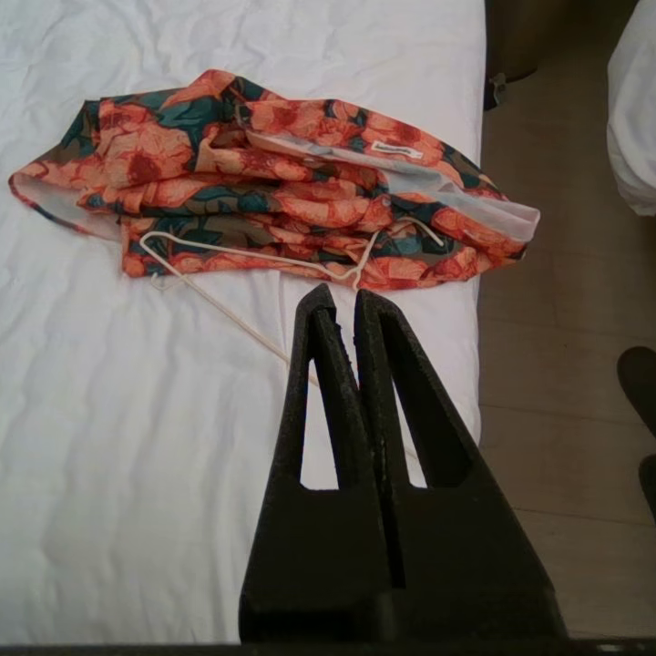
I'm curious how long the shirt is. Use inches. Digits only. 21.2
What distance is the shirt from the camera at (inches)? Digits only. 24.6
